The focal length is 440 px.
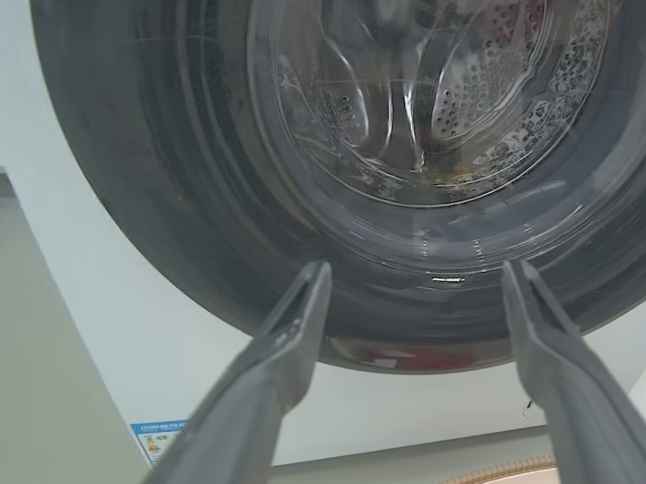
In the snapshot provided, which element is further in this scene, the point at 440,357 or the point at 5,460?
the point at 5,460

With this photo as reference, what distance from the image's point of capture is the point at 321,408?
44.5 cm

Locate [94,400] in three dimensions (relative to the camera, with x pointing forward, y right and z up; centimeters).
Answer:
(63.7, -30.0, -21.3)

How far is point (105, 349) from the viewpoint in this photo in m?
0.392

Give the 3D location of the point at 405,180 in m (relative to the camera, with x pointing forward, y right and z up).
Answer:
(0.351, 0.067, 0.050)

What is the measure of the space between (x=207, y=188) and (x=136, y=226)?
0.168 feet

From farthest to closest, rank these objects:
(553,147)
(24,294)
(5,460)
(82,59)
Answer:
(24,294), (5,460), (553,147), (82,59)

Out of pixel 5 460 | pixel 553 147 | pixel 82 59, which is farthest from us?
pixel 5 460

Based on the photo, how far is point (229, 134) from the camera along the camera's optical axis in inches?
11.02

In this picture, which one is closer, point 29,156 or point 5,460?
point 29,156

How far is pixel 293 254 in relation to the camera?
1.079 feet

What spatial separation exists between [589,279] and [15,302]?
85.7 centimetres

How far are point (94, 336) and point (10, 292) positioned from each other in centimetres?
55.2

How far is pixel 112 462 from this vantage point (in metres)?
0.557

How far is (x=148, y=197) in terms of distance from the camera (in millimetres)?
287

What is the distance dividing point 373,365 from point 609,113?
0.274 meters

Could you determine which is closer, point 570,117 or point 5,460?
point 570,117

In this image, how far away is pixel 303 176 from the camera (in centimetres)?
32.2

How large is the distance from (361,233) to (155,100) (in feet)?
0.541

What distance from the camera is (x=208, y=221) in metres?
0.301

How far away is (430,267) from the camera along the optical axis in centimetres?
34.8

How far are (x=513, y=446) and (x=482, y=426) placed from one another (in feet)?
0.267

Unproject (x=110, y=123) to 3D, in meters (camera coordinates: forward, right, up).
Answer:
(0.260, -0.111, 0.063)
